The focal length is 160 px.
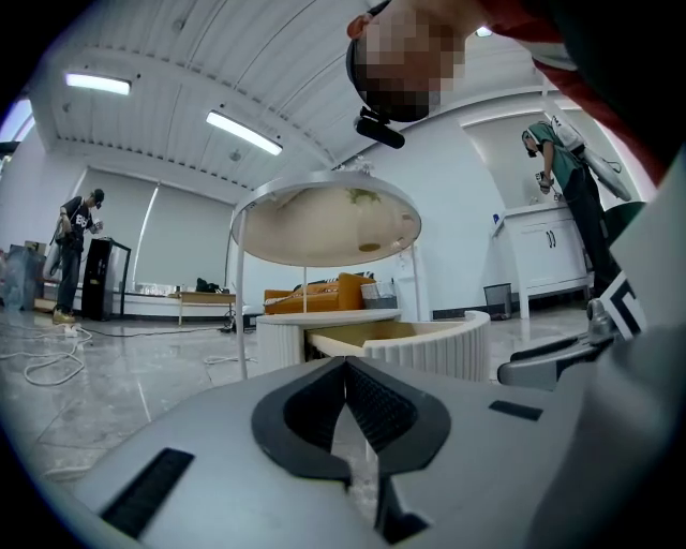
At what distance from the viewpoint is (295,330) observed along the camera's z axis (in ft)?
0.912

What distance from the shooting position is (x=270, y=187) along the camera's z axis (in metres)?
0.263

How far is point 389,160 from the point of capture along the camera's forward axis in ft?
6.728

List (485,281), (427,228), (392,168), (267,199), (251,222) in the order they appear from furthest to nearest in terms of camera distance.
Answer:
(392,168) > (427,228) > (485,281) > (251,222) > (267,199)

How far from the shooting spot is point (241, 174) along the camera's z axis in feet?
8.559

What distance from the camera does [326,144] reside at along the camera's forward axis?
2.278m

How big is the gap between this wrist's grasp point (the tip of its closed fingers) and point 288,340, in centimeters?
21.3

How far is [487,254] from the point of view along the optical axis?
1.301 metres

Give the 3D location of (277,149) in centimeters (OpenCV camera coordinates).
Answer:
(-96.9, -183.7, 192.1)

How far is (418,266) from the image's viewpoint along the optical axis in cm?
144.6

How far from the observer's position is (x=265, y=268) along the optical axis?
333.6 cm

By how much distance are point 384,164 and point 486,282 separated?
6.758 feet

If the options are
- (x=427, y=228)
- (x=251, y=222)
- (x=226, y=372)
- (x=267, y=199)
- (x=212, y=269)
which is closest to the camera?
(x=267, y=199)

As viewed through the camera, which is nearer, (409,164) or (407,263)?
(407,263)

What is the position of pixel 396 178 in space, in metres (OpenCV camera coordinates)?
(0.721, -1.328, 1.975)

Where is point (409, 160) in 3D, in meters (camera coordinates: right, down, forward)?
(0.911, -1.577, 1.859)

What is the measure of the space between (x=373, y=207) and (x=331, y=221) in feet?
0.359

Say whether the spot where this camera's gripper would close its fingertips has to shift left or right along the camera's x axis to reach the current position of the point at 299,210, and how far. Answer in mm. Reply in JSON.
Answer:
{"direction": "left", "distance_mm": 103}

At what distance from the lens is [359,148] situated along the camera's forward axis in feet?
7.204

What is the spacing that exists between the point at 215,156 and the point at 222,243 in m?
1.674

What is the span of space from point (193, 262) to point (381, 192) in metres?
3.489

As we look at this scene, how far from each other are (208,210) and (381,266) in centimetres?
343.1

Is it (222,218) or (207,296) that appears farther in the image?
(222,218)

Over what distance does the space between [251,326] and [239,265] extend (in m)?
1.520

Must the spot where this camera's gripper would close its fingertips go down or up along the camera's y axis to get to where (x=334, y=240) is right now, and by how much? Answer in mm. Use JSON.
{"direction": "up", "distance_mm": 163}

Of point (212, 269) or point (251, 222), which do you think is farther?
point (212, 269)

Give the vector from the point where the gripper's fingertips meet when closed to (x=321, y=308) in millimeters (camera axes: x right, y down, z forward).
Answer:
(-246, 299, 1576)
